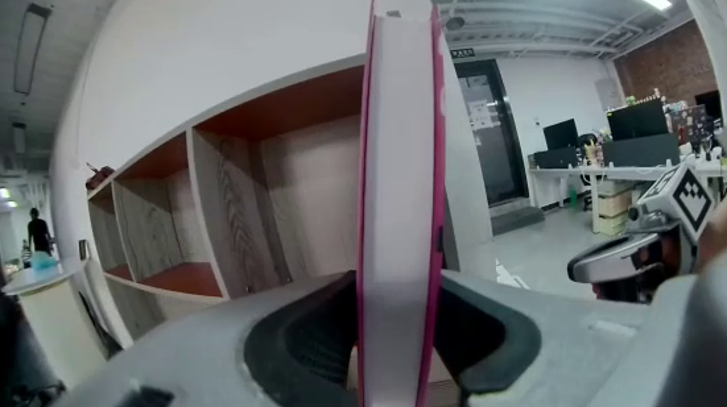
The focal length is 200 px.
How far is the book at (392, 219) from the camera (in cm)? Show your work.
Real size ≈ 3.5 cm
Opposite edges: (357, 219), (442, 221)
Apparent size = √((442 - 357)² + (221 - 219)²) = 85 px
Distance from the camera = focal length × real size / apparent size = 200 × 3.5 / 85 = 8.2 cm
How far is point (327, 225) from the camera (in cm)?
29.7
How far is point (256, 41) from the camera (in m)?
0.298
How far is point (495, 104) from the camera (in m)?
3.047
